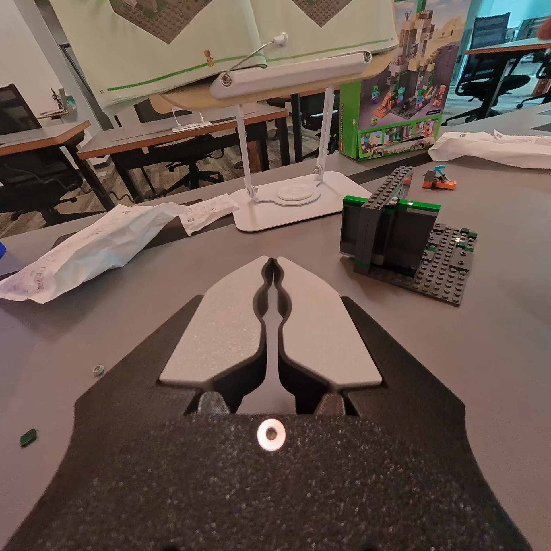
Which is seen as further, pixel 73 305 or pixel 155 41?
pixel 73 305

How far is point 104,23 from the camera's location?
220mm

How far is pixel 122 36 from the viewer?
224 millimetres

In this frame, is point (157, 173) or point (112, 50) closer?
point (112, 50)

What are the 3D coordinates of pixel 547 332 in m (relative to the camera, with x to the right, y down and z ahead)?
(0.211, 0.044, 0.179)

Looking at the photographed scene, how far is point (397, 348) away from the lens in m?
0.07

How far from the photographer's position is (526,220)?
0.931 feet

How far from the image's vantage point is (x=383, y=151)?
1.649ft

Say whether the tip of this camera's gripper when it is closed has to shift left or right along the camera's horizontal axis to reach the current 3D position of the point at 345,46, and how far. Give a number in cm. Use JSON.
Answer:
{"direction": "right", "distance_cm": 9.0}

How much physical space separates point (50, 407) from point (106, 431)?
202 mm

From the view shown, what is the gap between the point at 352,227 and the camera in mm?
241

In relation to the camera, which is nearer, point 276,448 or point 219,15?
point 276,448

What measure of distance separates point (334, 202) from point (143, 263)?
0.30 meters

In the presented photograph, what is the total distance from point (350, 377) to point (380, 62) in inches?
17.18

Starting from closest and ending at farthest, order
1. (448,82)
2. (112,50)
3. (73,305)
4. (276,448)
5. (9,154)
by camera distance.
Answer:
(276,448) < (112,50) < (73,305) < (448,82) < (9,154)

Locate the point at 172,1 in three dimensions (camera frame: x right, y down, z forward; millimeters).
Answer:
(-99, -264, 223)

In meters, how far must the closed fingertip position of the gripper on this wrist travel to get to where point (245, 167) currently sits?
0.28

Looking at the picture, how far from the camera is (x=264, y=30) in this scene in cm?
25.9

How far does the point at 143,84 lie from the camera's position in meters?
0.24

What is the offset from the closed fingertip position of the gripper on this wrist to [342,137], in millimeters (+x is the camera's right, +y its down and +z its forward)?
(158, -311, 395)

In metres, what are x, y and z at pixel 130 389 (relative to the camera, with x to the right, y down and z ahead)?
(-0.038, 0.030, 0.060)

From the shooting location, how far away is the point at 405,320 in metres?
0.20

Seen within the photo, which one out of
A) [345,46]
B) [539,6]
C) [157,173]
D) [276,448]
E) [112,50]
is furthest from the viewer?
[539,6]

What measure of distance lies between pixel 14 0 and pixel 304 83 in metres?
4.68

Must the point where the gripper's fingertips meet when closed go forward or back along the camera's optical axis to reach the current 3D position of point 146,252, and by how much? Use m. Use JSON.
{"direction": "forward", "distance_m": 0.193}

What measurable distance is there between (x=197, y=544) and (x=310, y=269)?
241 mm

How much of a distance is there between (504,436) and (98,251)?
1.274 feet
